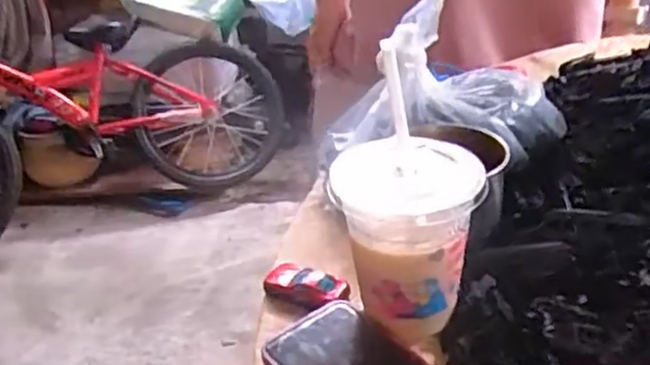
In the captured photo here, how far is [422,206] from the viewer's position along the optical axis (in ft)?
1.30

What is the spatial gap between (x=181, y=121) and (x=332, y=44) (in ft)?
3.24

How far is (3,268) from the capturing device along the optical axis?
1744mm

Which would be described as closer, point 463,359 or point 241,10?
point 463,359

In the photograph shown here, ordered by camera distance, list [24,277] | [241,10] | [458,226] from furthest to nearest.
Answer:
[241,10] → [24,277] → [458,226]

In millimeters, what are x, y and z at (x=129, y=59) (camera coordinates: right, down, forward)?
(-545, -341, 1893)

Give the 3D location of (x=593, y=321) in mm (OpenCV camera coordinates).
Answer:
(165, 85, 417)

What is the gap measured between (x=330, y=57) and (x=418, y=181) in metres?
0.68

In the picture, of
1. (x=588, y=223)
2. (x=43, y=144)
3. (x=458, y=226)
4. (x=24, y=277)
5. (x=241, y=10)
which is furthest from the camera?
(x=241, y=10)

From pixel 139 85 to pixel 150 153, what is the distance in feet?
0.68

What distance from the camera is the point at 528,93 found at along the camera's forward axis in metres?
0.58

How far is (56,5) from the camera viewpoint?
6.270 ft

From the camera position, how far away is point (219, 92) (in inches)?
80.71

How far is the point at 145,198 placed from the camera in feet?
6.57

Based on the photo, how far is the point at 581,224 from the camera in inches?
18.42

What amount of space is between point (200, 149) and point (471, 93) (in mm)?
1597

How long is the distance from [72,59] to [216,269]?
0.73 metres

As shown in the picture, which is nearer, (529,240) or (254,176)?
(529,240)

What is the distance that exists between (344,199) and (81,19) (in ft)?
5.75

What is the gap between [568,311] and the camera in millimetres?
427

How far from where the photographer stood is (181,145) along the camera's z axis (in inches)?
81.30

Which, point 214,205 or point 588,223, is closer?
point 588,223

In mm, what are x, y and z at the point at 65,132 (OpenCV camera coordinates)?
(-723, -141, 1895)
